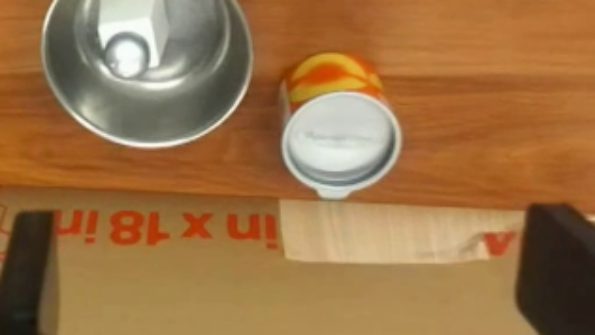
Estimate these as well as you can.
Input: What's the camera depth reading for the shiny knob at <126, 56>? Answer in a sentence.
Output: The shiny knob at <126, 56> appears at a camera distance of 43.7 cm.
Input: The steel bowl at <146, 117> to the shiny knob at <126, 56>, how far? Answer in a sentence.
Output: Between the steel bowl at <146, 117> and the shiny knob at <126, 56>, the distance is 8.4 cm.
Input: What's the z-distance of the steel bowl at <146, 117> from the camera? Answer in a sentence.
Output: Seen from the camera, the steel bowl at <146, 117> lies at a depth of 51.6 cm.
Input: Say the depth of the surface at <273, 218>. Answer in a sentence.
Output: The surface at <273, 218> appears at a camera distance of 59.9 cm.
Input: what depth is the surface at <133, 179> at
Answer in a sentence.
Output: Relative to the camera, the surface at <133, 179> sits at a depth of 57.0 cm.
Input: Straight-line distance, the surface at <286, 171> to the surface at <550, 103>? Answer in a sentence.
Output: The estimated distance from the surface at <550, 103> to the surface at <286, 171> is 16.5 cm.
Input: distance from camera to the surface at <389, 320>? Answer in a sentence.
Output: The distance between the camera and the surface at <389, 320> comes out to 55.1 cm.
